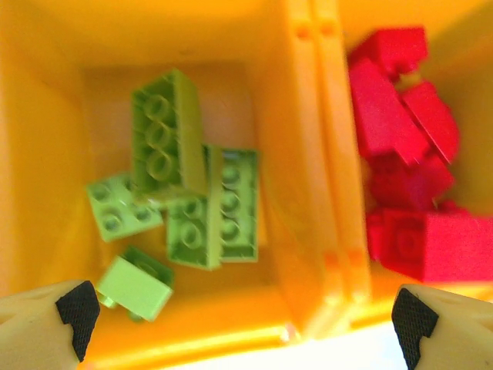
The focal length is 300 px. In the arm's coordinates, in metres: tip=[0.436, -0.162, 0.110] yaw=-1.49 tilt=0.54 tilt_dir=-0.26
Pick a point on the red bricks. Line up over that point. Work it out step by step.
Red bricks: pixel (401, 147)
Going straight down, the gripper lands at: (219, 261)
Offset right in the picture ≈ 0.099 m
Offset up in the picture ≈ 0.061 m
Picture right, in the arm's axes = (cos(yaw), sin(yaw)) = (cos(-1.49), sin(-1.49)) = (0.081, -0.997)
Picture up, in the arm's axes = (-sin(yaw), cos(yaw)) = (0.997, 0.081)
Move = offset right · picture right + offset up · picture up = 0.099 · (0.081, -0.997) + 0.061 · (0.997, 0.081) = (0.069, -0.094) m
Goal = tip + move = (0.436, -0.162) + (0.069, -0.094) = (0.505, -0.256) m
Length of the move = √(0.069² + (-0.094)²) = 0.117 m
Lined up before moving (within 0.02 m)? 0.117 ≥ 0.02, so no
